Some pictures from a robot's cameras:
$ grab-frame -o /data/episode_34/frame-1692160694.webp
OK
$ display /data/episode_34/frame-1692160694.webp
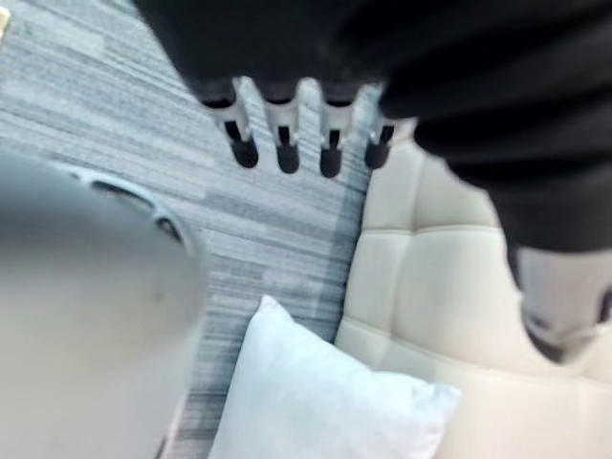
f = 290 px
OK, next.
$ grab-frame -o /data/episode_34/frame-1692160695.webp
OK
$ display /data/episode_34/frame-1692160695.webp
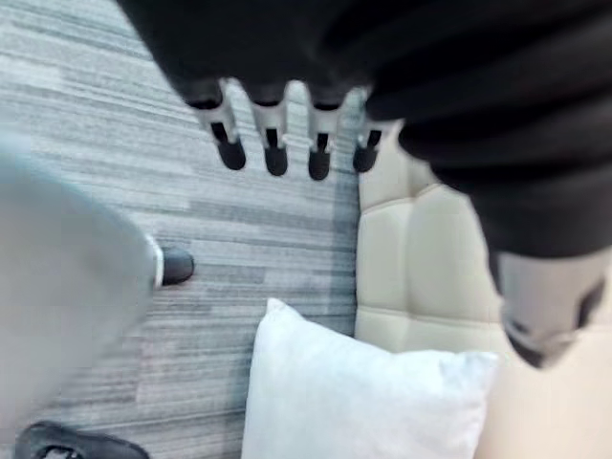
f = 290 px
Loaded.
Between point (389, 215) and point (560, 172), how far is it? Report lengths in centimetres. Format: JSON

{"estimate_cm": 44.5}

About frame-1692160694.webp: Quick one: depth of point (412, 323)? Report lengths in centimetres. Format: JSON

{"estimate_cm": 45.0}

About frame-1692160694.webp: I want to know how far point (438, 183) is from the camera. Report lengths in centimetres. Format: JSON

{"estimate_cm": 47.1}

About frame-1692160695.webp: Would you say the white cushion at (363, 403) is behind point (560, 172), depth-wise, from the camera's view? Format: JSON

{"estimate": true}

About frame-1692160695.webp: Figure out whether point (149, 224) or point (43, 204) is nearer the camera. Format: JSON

{"estimate": "point (43, 204)"}

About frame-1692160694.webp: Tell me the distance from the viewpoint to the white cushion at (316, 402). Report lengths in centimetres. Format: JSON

{"estimate_cm": 40.1}

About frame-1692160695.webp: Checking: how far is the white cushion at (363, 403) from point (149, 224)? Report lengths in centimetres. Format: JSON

{"estimate_cm": 41.2}

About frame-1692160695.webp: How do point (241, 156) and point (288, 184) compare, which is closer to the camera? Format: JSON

{"estimate": "point (241, 156)"}

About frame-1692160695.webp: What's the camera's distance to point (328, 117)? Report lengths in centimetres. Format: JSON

{"estimate_cm": 14.2}

